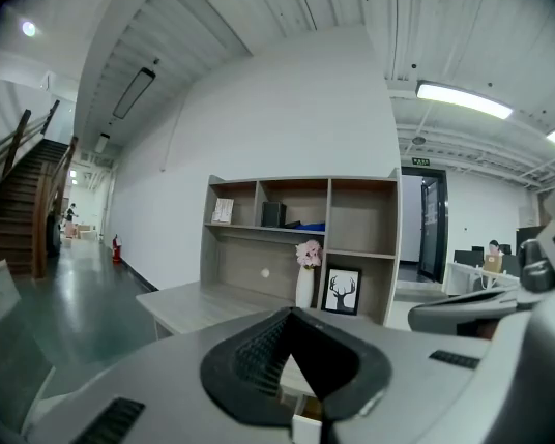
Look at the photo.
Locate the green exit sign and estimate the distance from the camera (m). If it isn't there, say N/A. <420, 161>, 1.975 m
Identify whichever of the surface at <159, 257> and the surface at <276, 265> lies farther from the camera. the surface at <159, 257>
